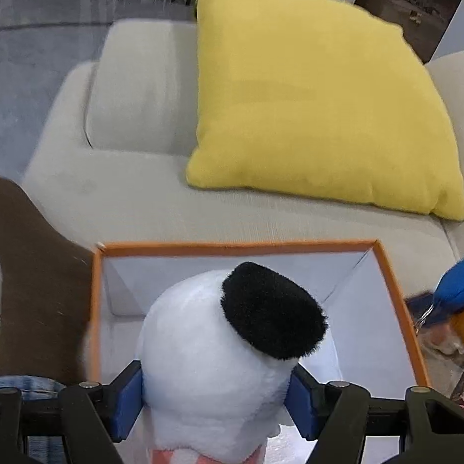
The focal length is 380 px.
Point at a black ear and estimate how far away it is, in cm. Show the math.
Pixel: (268, 309)
Opposite edges: (225, 279), (317, 345)
Apparent size = √((317 − 225)² + (345 − 279)²) = 113 px
Actual size ≈ 3.8 cm
Distance = focal length × actual size ÷ apparent size = 380 × 3.8 ÷ 113 = 12.8 cm
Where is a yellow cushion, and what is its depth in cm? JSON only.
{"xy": [318, 101], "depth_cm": 41.6}
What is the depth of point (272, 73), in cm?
40.7
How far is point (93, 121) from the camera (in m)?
0.495
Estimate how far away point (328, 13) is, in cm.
44.0
